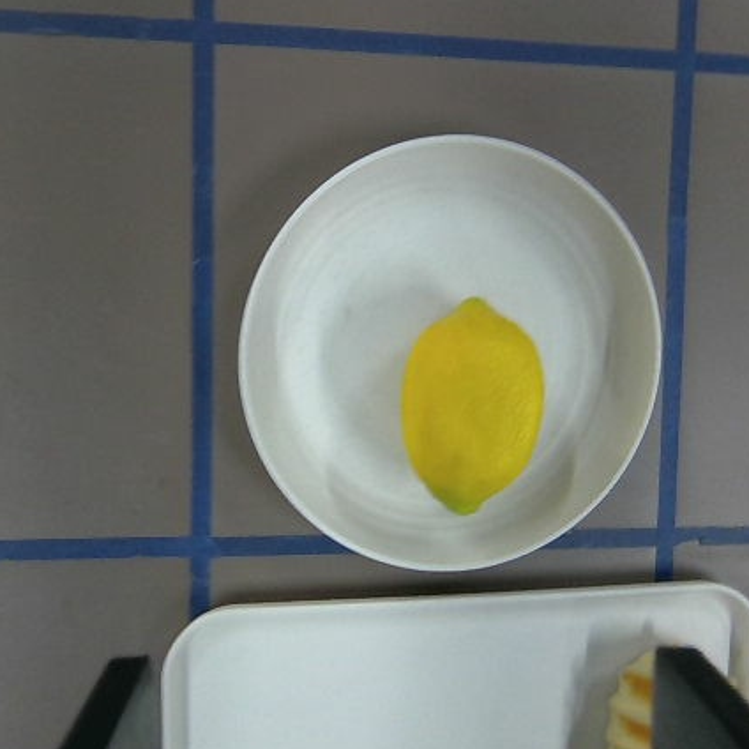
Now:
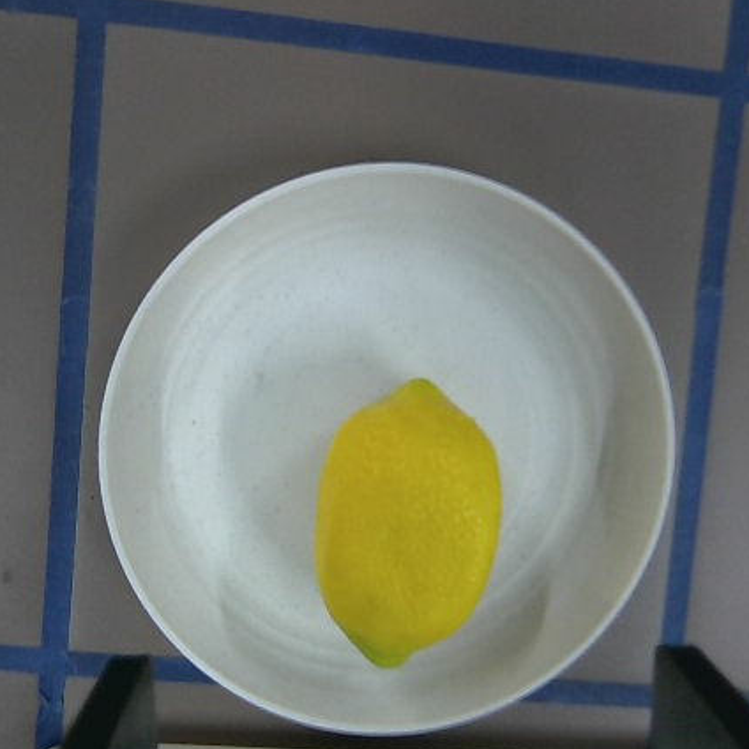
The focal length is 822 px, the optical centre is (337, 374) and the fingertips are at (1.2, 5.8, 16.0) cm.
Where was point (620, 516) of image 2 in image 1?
[624, 394]
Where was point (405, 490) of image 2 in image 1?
[476, 372]
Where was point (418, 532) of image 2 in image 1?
[488, 402]
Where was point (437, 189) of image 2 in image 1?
[473, 155]
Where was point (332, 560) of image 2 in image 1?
[426, 430]
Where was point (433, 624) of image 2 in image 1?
[501, 471]
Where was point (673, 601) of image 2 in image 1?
[666, 460]
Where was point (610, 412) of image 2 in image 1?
[611, 317]
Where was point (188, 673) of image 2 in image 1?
[302, 546]
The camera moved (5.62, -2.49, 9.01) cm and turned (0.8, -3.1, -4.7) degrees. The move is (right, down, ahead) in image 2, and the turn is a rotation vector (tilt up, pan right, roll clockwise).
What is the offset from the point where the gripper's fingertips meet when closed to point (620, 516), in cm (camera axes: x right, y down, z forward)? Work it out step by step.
In image 1: (624, 394)
Lens distortion: small
Corrected for the turn = (624, 394) rotated by (-0.8, 3.1, 4.7) degrees = (672, 432)
Parallax in y = 432 - 516 = -84 px
Pixels from centre = 432 - 374 = 58 px
Depth = (focal length * move down - pixels from centre * move ahead) / parallax = (822 * (-2.49) - 58 * 9.01) / (-84) = (-2046.78 - 522.58) / (-84) = -2569.36 / (-84) = 30.6 cm
Right of the camera = (x - centre x) * depth / focal length = (620 - 337) * 30.6 / 822 = 10.5 cm
Down from the camera = (y - centre y) * depth / focal length = (516 - 374) * 30.6 / 822 = 5.3 cm
Offset = (right, down, depth) - fingertips = (10.5, 5.3, 30.6) - (1.2, 5.8, 16.0) = (9.3, -0.5, 14.6) cm
Is that point where the fingertips would close? no
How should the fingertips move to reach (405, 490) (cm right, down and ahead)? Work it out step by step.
In image 1: (476, 372)
Lens distortion: small
Corrected for the turn = (476, 372) rotated by (-0.8, 3.1, 4.7) degrees = (521, 397)
Parallax in x = 521 - 405 = 116 px
Pixels from centre = 521 - 337 = 184 px
Depth = (focal length * move right - pixels from centre * move ahead) / parallax = (822 * 5.62 - 184 * 9.01) / 116 = (4619.64 - 1657.84) / 116 = 2961.8 / 116 = 25.5 cm
Right of the camera = (x - centre x) * depth / focal length = (405 - 337) * 25.5 / 822 = 2.1 cm
Down from the camera = (y - centre y) * depth / focal length = (490 - 374) * 25.5 / 822 = 3.6 cm
Offset = (right, down, depth) - fingertips = (2.1, 3.6, 25.5) - (1.2, 5.8, 16.0) = (0.9, -2.2, 9.5) cm
Is that point where the fingertips would close? no
